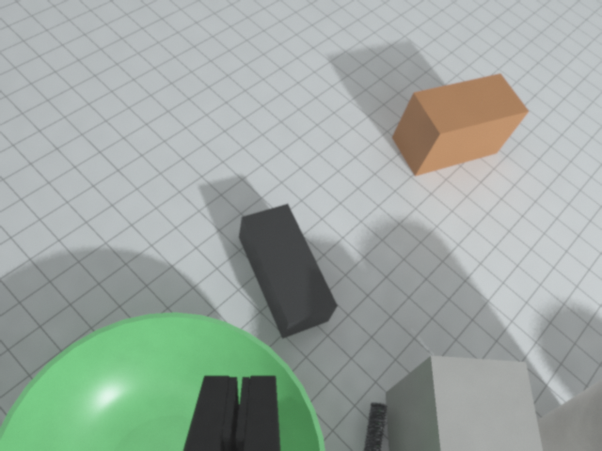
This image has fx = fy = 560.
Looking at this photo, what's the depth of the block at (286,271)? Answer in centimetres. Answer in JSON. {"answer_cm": 39.5}
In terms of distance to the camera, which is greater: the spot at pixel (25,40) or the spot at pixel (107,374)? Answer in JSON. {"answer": "spot at pixel (25,40)"}
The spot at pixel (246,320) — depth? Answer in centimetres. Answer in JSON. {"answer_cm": 40.5}
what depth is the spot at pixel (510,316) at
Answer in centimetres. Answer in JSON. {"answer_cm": 44.3}
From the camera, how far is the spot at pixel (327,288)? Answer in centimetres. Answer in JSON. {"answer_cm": 39.3}
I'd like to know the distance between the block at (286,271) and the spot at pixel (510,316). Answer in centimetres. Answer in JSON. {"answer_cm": 18.7}
